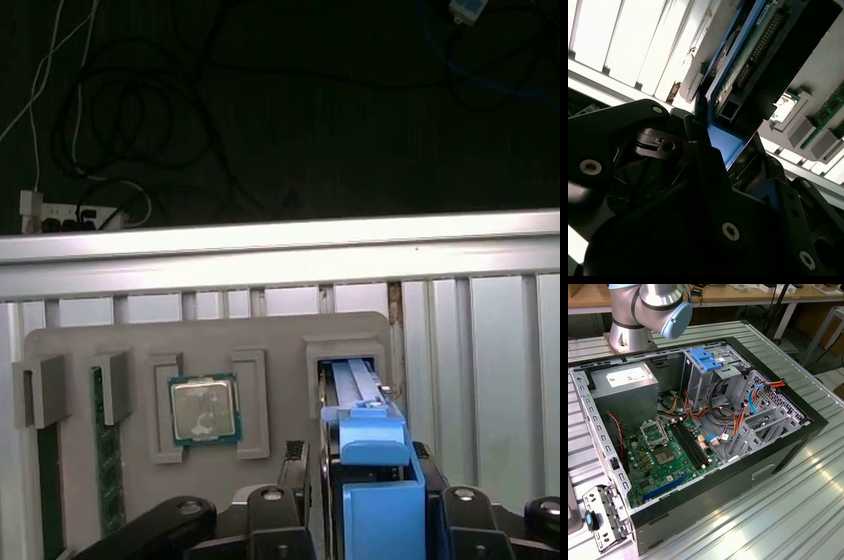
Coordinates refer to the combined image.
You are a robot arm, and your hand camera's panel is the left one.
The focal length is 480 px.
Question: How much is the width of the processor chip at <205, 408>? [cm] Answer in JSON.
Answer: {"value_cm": 3.6}

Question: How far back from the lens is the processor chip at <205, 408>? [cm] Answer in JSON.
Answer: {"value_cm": 25.6}

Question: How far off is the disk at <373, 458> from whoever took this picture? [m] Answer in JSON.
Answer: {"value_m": 0.122}

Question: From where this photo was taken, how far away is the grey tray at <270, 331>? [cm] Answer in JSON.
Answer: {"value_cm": 27.0}

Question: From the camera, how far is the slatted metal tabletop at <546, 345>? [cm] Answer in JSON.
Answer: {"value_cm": 28.1}

